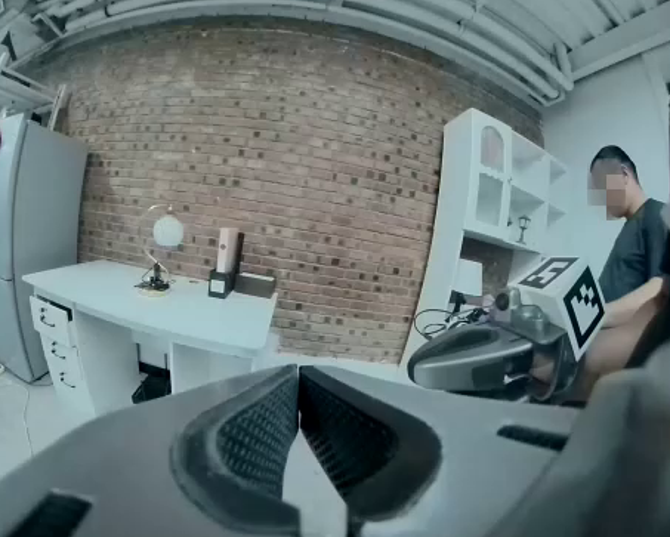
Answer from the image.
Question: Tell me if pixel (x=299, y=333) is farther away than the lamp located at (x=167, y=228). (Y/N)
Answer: Y

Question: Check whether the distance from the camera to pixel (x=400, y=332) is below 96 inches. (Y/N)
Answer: Y

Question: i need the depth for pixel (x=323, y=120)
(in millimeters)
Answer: roughly 1106 millimeters

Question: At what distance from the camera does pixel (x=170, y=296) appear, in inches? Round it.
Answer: roughly 32 inches

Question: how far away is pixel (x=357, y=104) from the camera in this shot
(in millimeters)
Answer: roughly 1123 millimeters

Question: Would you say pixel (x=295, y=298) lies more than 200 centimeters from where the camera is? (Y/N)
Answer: N

